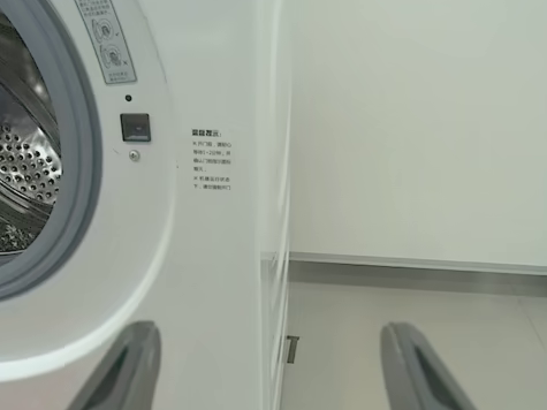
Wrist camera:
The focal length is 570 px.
<question>From this vantage point, how far off is the spot at x=66, y=310, in metres? Digits only.</question>
<answer>0.495</answer>
<question>Which sits in front relative to the camera, the spot at x=461, y=232 or the spot at x=162, y=58?</question>
<answer>spot at x=162, y=58</answer>
<question>depth of the spot at x=537, y=317
(Unit: metres) Digits only.</question>
<answer>1.061</answer>
<question>Is the spot at x=341, y=271 farther from the camera than the spot at x=339, y=378, or is it the other way around?</question>
<answer>spot at x=341, y=271</answer>
<question>Could you estimate how far the spot at x=265, y=70 is from the camera, in metres? Digits only.</question>
<answer>0.437</answer>
<question>Say how far the spot at x=537, y=317 is from the spot at x=265, y=70. (Unit: metres) Digits only.</question>
<answer>0.859</answer>
<question>What is the Euclidean distance between the spot at x=339, y=378 and the spot at x=461, y=232, in metres? Digits only.</question>
<answer>0.391</answer>
